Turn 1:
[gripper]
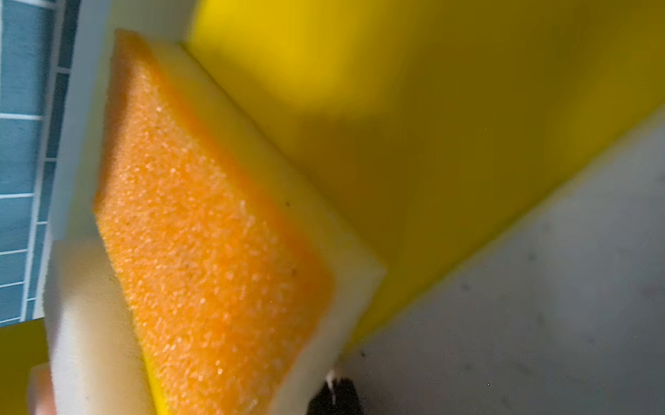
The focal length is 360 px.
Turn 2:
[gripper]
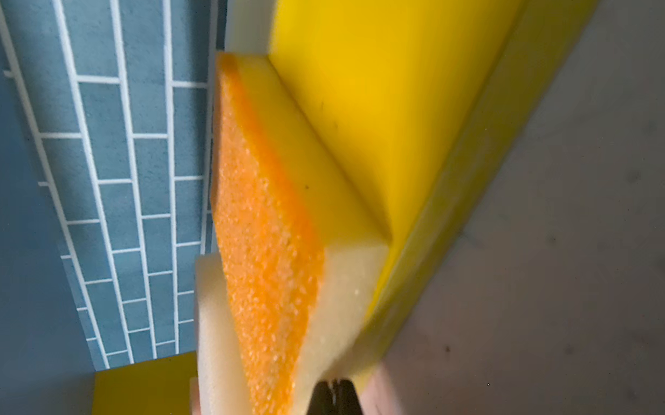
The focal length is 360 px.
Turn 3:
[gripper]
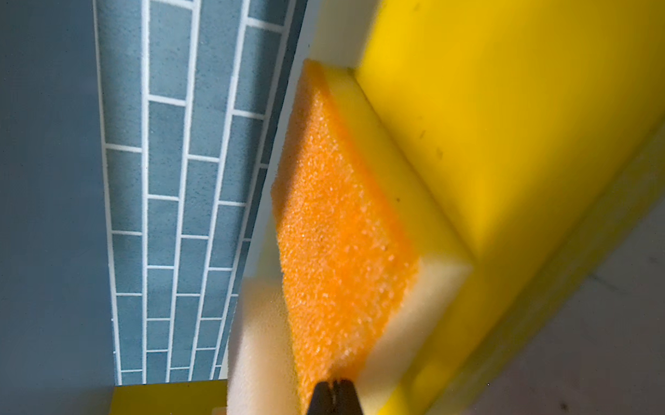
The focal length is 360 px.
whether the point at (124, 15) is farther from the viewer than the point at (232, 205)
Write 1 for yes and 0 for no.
0
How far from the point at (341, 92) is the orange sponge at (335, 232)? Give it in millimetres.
~53 millimeters
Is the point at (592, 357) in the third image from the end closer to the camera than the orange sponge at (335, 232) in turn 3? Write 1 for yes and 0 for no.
1
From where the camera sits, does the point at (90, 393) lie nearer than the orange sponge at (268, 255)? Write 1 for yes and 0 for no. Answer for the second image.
0
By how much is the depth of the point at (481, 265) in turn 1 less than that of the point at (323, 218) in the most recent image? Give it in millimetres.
47 millimeters
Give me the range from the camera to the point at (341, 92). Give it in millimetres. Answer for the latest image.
~135 millimeters
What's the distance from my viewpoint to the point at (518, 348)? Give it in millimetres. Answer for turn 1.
~67 millimeters
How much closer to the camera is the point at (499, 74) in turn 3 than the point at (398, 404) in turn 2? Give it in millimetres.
21 millimeters
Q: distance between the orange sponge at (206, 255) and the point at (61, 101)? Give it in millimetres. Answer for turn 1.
~398 millimeters
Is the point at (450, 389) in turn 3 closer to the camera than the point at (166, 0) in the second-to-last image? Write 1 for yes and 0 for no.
1
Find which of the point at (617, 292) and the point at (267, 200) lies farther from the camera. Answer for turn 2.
the point at (267, 200)
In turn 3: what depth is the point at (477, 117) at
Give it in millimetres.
~83 millimeters
